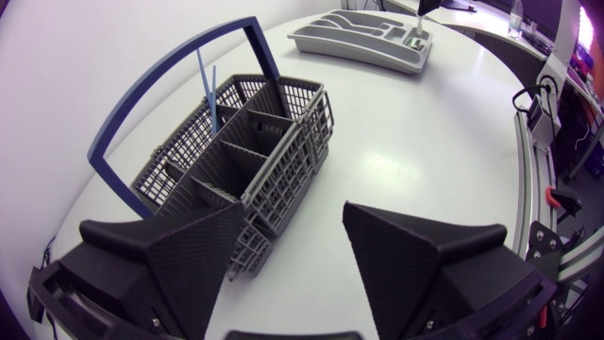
what is distance of the basket located at 275,161 to the camera
In inches, please. Reply in plain English. The estimated depth of the basket located at 275,161 from the camera is 7.3 inches.
For this image, determine the depth of the spot at pixel 264,138. In inches, please. Reply in plain English. The spot at pixel 264,138 appears at a camera distance of 10.4 inches.
Which is farther from the spot the photo was taken from, the spot at pixel 316,80 or the spot at pixel 259,246? Reply in plain English. Comparing how far the spot at pixel 316,80 and the spot at pixel 259,246 are from the camera, the farther is the spot at pixel 316,80.
From where this photo was taken, how far away is the spot at pixel 445,30? In inches, please. Reply in plain English. The distance from the camera to the spot at pixel 445,30 is 21.9 inches.
What distance separates the spot at pixel 125,114 from the camera? In inches, please. Reply in plain English. The distance from the camera to the spot at pixel 125,114 is 4.6 inches.
Estimate how far from the lens the spot at pixel 312,229 is. In inches, please. Reply in plain English. In this image, the depth of the spot at pixel 312,229 is roughly 9.9 inches.
how far is the basket located at 275,161 from the spot at pixel 213,183 in real life
In inches, please. Reply in plain English. The Euclidean distance from the spot at pixel 213,183 to the basket located at 275,161 measures 3.4 inches.
